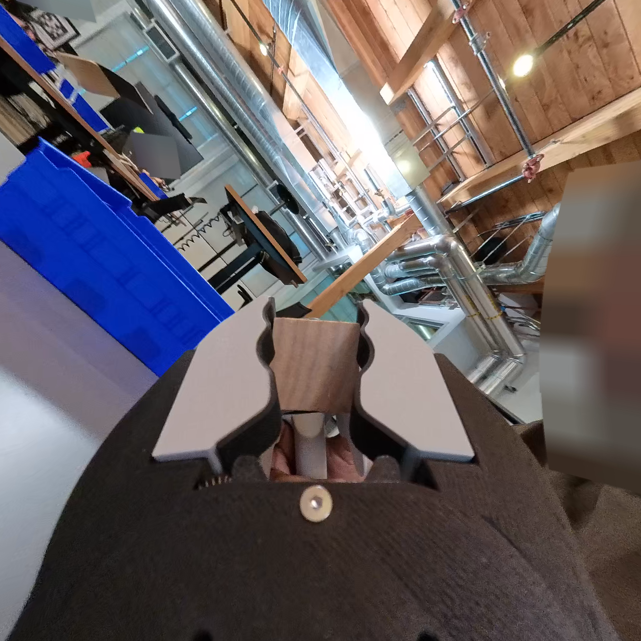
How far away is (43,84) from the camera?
5.049 feet

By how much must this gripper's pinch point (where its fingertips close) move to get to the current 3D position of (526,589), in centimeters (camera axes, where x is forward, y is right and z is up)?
(-10.4, 3.2, -5.0)

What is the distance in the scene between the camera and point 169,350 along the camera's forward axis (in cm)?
32.4

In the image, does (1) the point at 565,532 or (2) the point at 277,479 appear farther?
(2) the point at 277,479

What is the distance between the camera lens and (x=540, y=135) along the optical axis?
2.231m

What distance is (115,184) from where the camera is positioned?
2793mm

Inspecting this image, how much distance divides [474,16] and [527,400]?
10.701 feet

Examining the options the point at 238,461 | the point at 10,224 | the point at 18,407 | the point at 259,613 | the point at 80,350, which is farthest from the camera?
the point at 10,224

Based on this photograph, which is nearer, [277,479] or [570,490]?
[277,479]

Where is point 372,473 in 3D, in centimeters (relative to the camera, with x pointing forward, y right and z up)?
(5.8, 1.1, -3.3)

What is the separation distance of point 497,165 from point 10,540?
11.190 ft

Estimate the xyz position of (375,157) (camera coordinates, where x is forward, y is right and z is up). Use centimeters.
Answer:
(265.8, 54.3, 160.8)

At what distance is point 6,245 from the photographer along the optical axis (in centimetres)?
27.6

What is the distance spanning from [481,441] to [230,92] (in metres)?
6.329

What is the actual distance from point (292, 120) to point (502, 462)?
579.7 cm

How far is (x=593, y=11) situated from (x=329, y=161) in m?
3.567

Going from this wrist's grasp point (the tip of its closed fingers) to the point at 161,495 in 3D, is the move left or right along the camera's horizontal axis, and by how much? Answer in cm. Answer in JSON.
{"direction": "left", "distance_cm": 3.1}

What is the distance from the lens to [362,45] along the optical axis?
111.74 inches

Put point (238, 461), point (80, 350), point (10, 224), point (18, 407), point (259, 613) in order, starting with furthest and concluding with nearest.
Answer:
point (10, 224)
point (80, 350)
point (18, 407)
point (238, 461)
point (259, 613)

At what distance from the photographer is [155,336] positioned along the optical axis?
319 mm

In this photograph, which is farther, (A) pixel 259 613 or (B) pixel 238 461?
(B) pixel 238 461

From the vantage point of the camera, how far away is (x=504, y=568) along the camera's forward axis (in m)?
0.043

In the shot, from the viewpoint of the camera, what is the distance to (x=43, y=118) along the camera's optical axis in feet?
14.002

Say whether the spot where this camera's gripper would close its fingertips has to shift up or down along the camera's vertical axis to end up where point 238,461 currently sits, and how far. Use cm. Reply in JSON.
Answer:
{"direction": "down", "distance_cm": 4.0}

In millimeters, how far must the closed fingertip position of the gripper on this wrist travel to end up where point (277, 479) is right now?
149

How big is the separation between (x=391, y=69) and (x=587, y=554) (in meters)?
3.901

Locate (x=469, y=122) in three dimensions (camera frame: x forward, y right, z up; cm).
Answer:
(257.5, 143.1, 189.4)
